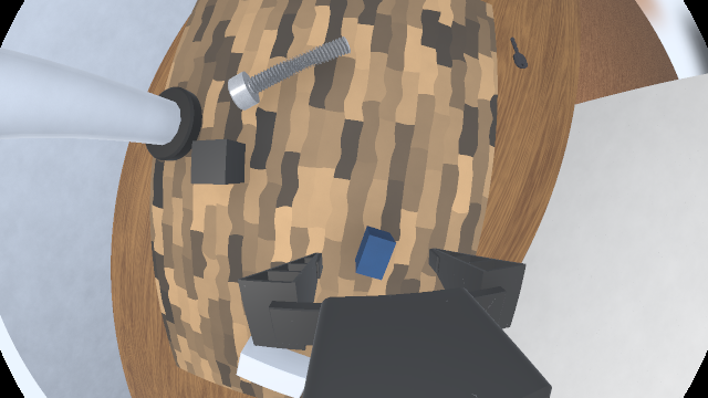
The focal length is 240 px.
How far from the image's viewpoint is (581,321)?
29.4 cm

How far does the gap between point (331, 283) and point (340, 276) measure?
1.3 cm

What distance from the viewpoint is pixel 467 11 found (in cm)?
21.6

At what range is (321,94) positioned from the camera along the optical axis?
8.99 inches

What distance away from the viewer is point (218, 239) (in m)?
0.24

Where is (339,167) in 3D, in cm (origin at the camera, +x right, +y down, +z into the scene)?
(-1.5, -3.1, 23.6)

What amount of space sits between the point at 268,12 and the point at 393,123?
208 mm

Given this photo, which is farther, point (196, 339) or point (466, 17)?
point (196, 339)

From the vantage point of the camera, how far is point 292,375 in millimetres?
218

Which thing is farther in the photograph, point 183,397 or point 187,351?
point 183,397

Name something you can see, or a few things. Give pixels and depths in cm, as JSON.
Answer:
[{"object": "key", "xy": [519, 56], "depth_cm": 22.1}, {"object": "bolt", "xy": [250, 87], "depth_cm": 20.1}, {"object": "block", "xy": [374, 253], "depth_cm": 20.6}]

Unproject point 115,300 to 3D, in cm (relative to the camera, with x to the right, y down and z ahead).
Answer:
(-44.9, 19.0, 26.0)

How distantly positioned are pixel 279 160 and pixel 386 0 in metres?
0.23

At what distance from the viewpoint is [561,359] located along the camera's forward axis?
0.29 m

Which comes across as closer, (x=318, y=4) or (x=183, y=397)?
(x=318, y=4)

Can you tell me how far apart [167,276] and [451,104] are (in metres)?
0.42

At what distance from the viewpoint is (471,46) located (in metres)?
0.22

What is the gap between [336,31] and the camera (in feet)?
0.72
